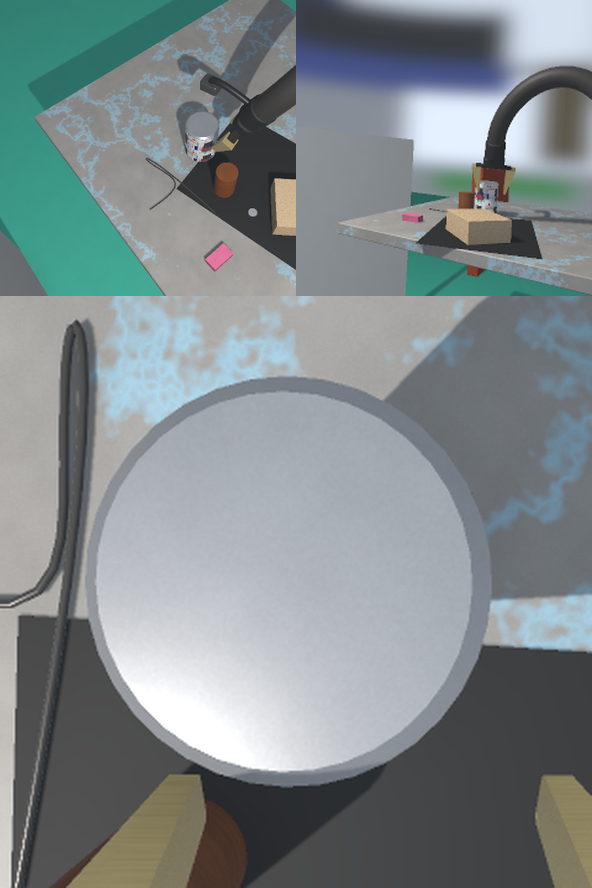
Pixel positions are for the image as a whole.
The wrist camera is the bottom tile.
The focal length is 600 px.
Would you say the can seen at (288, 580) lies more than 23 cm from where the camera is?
no
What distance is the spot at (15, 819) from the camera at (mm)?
234 mm
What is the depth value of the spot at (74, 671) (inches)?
9.1 in
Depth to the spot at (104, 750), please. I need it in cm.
22.8 cm
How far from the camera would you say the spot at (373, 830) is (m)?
0.211 m
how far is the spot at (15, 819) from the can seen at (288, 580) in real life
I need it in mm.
186 mm
